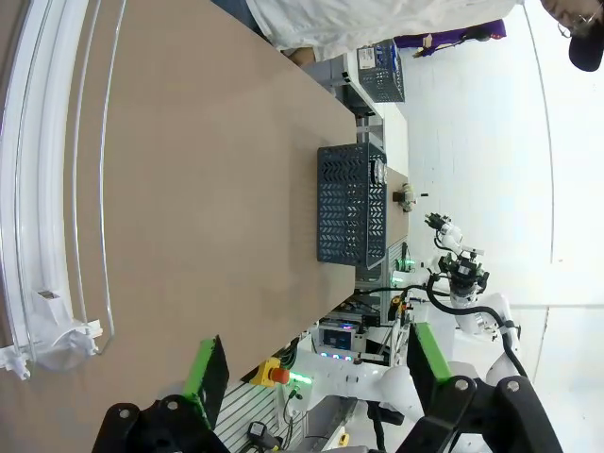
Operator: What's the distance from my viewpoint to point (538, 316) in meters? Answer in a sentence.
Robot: Measured from the camera, point (538, 316) is 3.29 metres away.
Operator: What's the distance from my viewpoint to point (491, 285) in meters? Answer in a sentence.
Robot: Measured from the camera, point (491, 285) is 3.60 metres away.
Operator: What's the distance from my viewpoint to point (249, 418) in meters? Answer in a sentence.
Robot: Measured from the camera, point (249, 418) is 0.80 metres away.
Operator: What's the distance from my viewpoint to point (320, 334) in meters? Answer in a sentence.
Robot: Measured from the camera, point (320, 334) is 2.87 metres away.
